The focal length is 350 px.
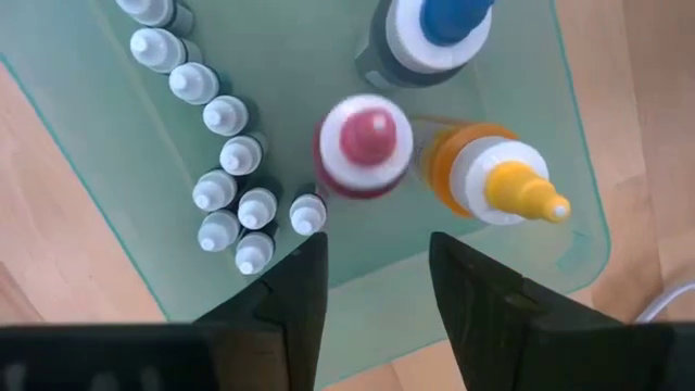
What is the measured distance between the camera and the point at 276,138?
19.4 centimetres

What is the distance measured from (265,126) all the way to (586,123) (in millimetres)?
185

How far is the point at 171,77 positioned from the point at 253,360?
0.438 feet

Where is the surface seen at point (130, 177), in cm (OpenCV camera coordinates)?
(-11.9, -1.0, 19.4)

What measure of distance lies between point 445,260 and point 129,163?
0.18 m

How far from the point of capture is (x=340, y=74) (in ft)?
0.61

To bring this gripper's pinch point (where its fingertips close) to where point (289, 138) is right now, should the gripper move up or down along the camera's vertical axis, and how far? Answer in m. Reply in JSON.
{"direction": "up", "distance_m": 0.050}

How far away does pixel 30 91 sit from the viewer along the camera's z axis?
0.18 meters

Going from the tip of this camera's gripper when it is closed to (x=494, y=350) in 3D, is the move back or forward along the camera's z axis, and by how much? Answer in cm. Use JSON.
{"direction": "back", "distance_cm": 4.0}

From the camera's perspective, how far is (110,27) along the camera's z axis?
0.17 metres

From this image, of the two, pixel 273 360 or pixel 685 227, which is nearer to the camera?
pixel 273 360

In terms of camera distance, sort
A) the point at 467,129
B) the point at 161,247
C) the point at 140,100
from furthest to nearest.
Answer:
the point at 161,247 > the point at 140,100 > the point at 467,129

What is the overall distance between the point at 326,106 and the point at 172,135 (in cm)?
8.5

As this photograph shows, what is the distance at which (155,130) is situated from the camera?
18.9 centimetres

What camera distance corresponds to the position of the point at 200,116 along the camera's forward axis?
18.8 centimetres

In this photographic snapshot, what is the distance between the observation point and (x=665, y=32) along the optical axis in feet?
0.64

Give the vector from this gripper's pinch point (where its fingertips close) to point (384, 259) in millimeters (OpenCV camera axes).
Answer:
(14, 20, 107)

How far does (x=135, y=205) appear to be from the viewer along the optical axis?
19.9cm

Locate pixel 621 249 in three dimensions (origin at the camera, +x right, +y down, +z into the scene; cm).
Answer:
(18.1, 3.5, 22.9)

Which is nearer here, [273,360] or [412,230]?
[273,360]

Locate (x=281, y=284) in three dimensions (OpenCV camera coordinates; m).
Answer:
(-0.013, 0.018, 0.071)

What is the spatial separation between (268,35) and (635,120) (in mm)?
216

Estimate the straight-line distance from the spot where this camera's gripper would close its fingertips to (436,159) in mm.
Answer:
43

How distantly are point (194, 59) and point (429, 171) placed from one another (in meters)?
0.12

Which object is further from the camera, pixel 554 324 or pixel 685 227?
pixel 685 227

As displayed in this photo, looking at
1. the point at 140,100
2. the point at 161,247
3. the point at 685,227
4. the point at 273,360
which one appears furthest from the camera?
the point at 685,227

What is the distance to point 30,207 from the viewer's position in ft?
0.64
